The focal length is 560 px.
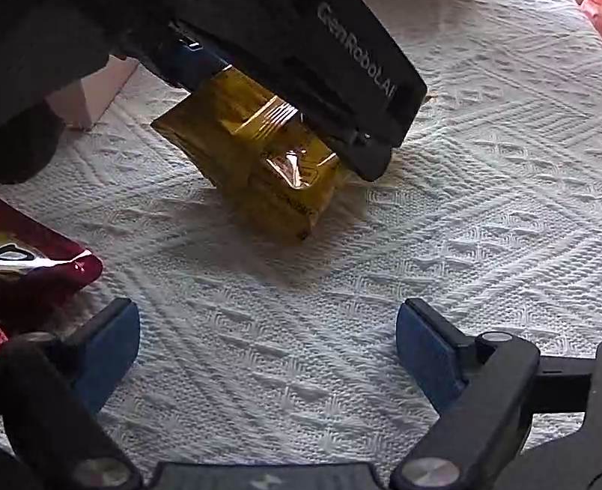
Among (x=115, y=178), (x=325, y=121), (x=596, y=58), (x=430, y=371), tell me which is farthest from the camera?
(x=596, y=58)

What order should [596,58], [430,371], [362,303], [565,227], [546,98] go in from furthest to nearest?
1. [596,58]
2. [546,98]
3. [565,227]
4. [362,303]
5. [430,371]

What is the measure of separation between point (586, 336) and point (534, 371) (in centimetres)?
9.0

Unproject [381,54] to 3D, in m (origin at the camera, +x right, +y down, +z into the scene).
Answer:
(0.019, -0.043, 0.121)

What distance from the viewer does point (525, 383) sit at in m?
0.081

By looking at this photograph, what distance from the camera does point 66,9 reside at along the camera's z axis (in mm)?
89

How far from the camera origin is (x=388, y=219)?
0.203 meters

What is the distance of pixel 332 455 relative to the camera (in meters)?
0.137

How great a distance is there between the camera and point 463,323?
0.168 metres

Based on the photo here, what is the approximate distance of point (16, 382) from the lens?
0.245 feet

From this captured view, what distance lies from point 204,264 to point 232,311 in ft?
0.077

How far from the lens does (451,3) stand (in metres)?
0.369

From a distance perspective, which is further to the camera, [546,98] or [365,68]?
[546,98]

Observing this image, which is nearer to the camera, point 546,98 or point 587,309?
point 587,309

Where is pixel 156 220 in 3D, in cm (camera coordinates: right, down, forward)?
(-5.4, -0.9, 20.4)

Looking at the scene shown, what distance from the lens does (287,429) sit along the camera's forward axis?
0.469ft

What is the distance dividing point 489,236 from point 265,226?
8.1 cm

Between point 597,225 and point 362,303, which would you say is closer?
point 362,303

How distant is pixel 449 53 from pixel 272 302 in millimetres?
205

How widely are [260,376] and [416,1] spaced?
0.314m

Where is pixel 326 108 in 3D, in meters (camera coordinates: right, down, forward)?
(0.007, -0.035, 0.141)

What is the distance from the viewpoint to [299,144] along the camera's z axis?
186 millimetres
